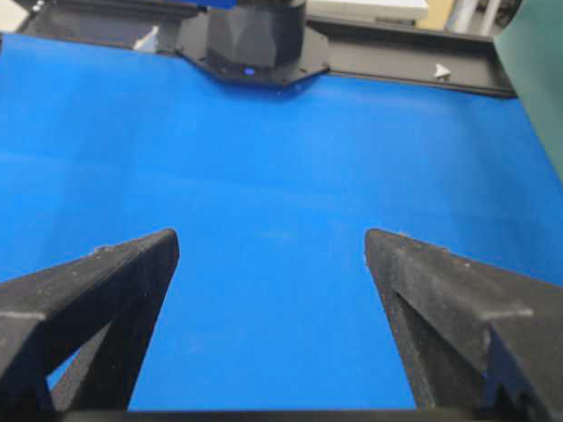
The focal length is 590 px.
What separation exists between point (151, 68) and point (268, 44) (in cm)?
14.8

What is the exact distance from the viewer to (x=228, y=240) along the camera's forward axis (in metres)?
0.534

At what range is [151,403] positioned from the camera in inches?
15.90

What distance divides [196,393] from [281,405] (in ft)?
0.202

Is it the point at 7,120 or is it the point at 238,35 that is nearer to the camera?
the point at 7,120

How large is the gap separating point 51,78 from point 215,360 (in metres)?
0.415

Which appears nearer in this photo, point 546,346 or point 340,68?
point 546,346

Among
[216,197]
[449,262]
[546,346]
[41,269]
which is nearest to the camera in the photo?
[546,346]

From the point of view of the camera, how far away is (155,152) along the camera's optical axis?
2.000 ft

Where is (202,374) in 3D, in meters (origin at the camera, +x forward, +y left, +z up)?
(0.428, 0.057, -0.119)

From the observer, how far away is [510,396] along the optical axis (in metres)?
0.090

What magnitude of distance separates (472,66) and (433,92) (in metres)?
0.117

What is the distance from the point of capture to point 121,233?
51.7 centimetres

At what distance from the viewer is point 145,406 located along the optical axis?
0.402 meters

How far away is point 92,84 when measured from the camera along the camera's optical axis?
0.682 m

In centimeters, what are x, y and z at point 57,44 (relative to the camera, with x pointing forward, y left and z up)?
(73.6, 28.0, 20.9)

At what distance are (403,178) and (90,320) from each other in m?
0.557

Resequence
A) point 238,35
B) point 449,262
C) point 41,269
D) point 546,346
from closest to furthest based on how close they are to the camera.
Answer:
point 546,346
point 449,262
point 41,269
point 238,35

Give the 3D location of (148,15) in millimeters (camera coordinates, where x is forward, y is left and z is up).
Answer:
(849, 191, 281)

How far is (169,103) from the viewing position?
0.681m

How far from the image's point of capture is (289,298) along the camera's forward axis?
497 mm

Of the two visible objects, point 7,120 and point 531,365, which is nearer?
point 531,365

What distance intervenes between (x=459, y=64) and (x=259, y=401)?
24.08 inches
